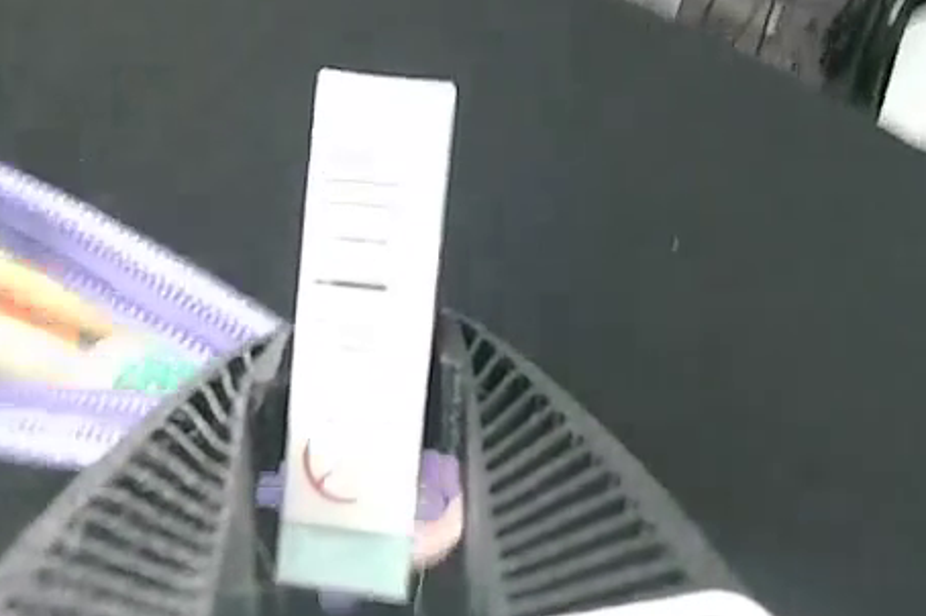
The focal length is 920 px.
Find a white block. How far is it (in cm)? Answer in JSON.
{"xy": [374, 229], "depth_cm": 12.3}
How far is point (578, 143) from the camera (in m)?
0.391
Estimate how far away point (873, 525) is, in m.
0.345
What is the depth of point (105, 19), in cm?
38.1
